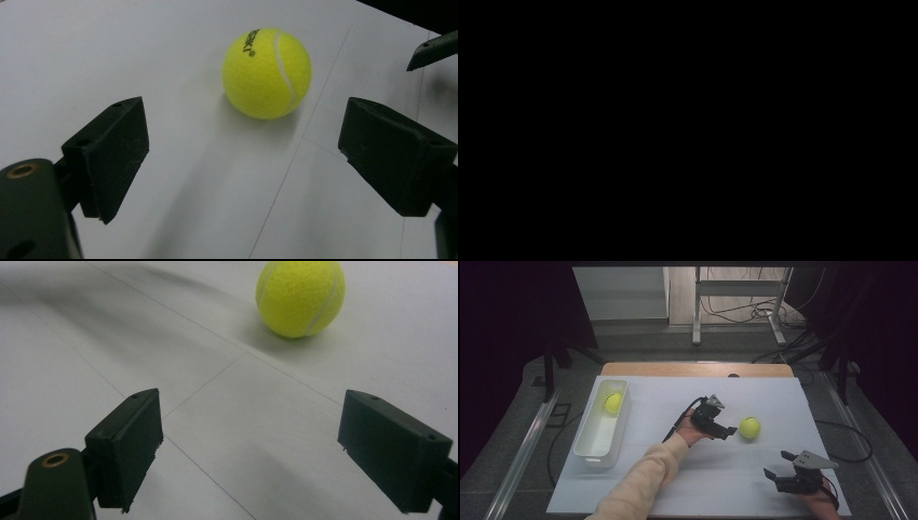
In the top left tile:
1. How much jaw opening does the ball at column 266, row 73 require?
a) 0.260 m
b) 0.060 m
c) 0.126 m
b
